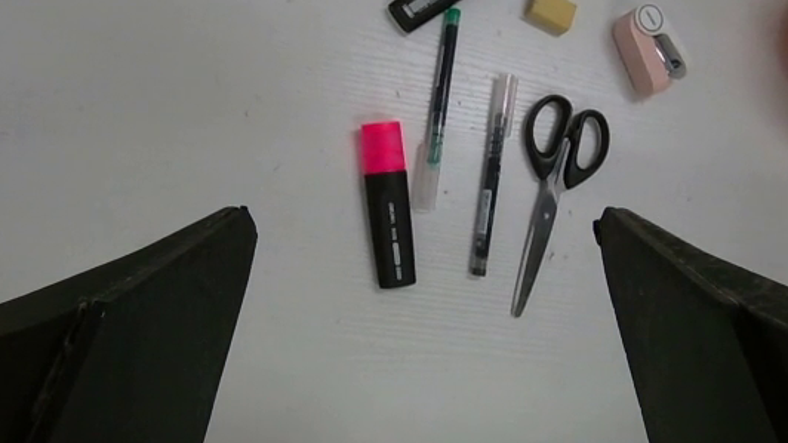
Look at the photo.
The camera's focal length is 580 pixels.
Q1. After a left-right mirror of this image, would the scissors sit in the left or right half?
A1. left

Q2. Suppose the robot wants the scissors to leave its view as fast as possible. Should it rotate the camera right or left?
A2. left

